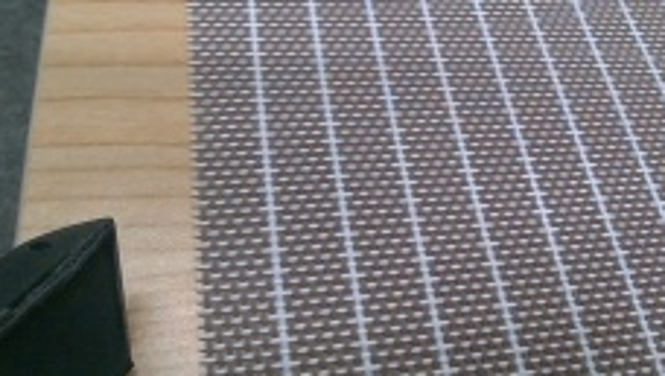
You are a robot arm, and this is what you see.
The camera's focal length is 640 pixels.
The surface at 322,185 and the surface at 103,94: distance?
about 0.044 m
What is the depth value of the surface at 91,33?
about 0.128 m
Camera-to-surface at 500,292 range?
about 0.109 m
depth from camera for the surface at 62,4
about 0.131 m
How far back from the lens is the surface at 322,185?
about 0.116 m
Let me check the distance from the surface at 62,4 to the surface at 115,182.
about 0.044 m
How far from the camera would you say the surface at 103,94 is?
about 0.121 m
